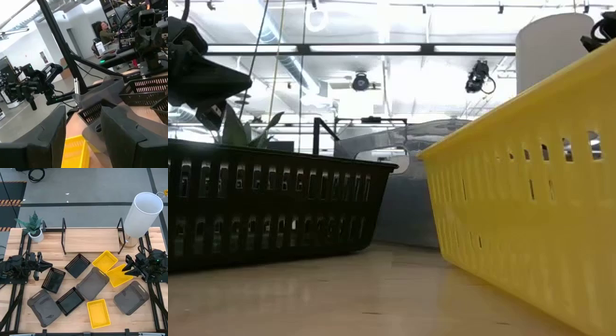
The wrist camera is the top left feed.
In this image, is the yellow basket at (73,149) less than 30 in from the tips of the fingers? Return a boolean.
true
